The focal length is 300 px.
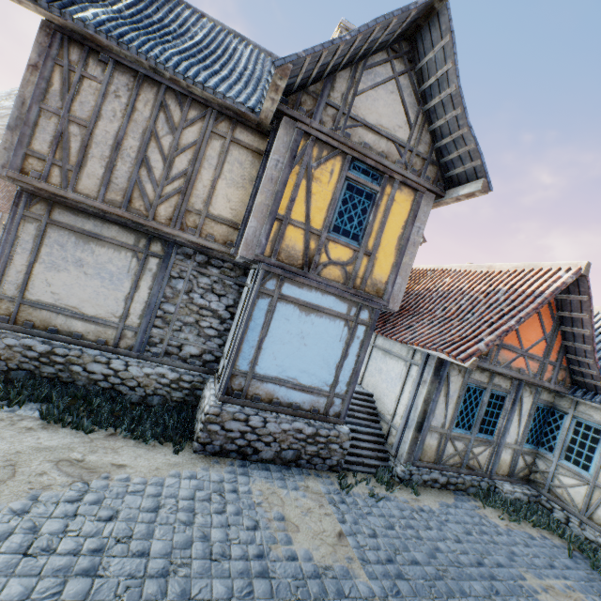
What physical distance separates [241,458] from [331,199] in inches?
229

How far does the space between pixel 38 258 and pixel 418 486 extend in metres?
10.2

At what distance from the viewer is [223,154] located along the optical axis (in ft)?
21.9

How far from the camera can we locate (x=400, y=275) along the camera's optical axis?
7.32 metres

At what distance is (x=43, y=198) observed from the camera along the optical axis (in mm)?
6301

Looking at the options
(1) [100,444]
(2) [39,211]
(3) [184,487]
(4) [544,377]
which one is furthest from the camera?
(4) [544,377]

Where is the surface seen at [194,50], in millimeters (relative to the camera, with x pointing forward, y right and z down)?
(6980, -2454, -5813)

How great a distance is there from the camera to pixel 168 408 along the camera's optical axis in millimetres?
6977

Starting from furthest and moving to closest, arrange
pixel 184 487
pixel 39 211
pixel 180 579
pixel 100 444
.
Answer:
pixel 39 211, pixel 100 444, pixel 184 487, pixel 180 579

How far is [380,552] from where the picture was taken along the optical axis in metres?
4.89

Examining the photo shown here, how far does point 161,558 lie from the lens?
3.65m

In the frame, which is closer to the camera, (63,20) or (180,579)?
(180,579)

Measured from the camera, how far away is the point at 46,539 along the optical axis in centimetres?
344

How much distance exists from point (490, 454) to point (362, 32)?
34.2ft

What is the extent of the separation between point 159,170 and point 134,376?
462cm

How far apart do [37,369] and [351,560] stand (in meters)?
7.06

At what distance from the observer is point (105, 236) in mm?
6695

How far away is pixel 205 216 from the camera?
21.9ft

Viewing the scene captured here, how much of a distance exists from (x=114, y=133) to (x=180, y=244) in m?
2.48

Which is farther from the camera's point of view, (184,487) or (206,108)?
(206,108)

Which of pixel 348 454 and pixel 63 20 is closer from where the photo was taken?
pixel 63 20

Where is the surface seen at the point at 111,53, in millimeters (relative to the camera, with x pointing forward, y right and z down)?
(5883, -3704, -4826)

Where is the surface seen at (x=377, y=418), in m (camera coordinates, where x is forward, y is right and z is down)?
(8.70, 2.21, 3.41)
